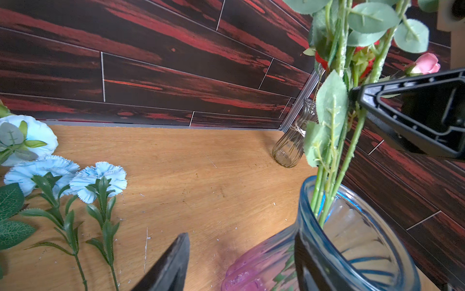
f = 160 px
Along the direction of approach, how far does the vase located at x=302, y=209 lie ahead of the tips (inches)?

1.4 inches

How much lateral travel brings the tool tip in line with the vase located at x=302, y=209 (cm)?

5.2 centimetres right

